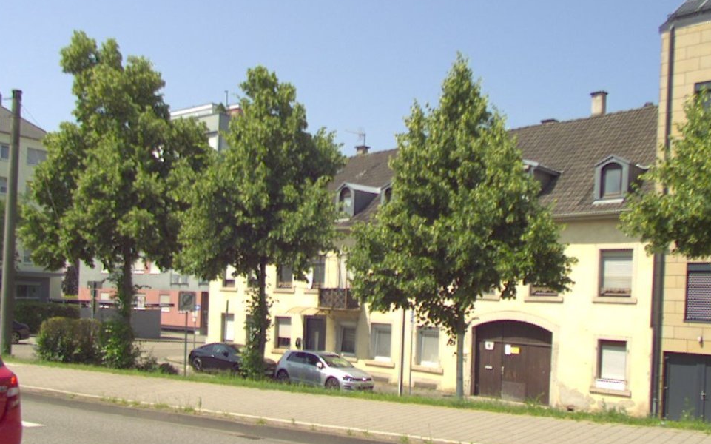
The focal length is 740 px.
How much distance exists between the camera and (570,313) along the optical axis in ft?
83.7

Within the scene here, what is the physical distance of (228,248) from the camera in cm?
1965

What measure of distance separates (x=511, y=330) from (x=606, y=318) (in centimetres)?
358

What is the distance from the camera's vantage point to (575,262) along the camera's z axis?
1488cm

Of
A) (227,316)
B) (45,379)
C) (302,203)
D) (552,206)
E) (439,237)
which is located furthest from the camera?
(227,316)

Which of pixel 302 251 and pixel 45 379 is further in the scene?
pixel 302 251

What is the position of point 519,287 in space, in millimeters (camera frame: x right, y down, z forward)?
(3178, 1279, 14866)

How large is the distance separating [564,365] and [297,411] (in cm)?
1619

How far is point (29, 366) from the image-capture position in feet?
17.5

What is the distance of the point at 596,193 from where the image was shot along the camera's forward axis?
25.9 meters

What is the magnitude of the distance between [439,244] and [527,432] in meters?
5.76

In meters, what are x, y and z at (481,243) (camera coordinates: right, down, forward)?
(2.40, 0.42, 14.68)

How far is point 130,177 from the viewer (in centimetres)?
2460

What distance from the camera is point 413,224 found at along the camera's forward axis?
598 inches

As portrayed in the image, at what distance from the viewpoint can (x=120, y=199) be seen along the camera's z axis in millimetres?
23816

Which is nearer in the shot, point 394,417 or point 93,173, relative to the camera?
point 394,417

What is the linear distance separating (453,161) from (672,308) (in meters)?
11.2

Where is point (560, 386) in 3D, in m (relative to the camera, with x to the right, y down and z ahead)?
(6.88, 5.46, 25.43)

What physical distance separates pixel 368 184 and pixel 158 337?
2888cm

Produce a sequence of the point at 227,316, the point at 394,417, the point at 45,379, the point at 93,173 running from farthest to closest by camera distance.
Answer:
the point at 227,316 > the point at 93,173 > the point at 394,417 > the point at 45,379

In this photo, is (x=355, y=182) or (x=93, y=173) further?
(x=355, y=182)

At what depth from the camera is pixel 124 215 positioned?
2389 centimetres

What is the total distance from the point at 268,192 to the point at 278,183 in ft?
3.24
